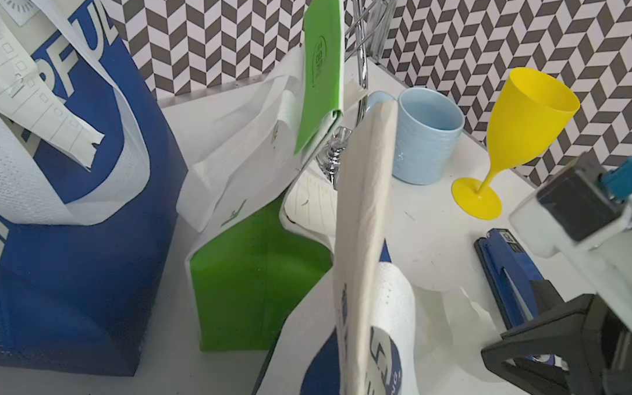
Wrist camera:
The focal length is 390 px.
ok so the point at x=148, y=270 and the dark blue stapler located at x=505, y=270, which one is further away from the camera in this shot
the dark blue stapler located at x=505, y=270
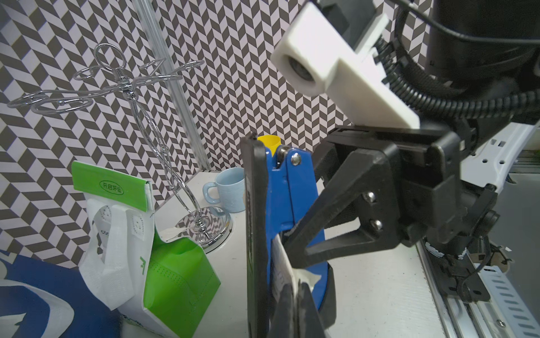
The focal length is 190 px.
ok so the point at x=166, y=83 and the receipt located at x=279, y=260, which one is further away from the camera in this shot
the point at x=166, y=83
